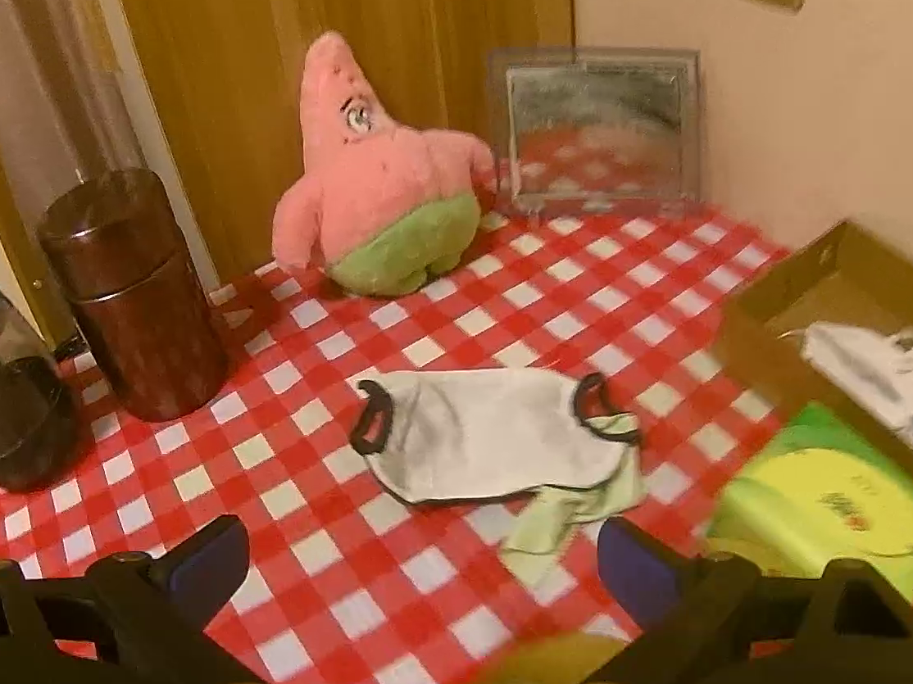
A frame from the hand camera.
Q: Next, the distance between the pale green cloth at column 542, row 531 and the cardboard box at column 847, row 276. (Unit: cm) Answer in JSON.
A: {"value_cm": 41.9}
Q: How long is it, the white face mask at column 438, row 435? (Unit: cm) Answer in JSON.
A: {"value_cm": 16.7}
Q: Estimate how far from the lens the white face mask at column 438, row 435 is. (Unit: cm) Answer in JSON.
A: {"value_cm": 42.2}
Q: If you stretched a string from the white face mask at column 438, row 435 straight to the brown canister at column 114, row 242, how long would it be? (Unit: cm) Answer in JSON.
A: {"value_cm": 27.1}
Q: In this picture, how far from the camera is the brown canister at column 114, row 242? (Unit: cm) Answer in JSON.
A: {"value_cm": 39.3}
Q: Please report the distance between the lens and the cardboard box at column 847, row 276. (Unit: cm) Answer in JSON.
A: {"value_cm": 49.9}
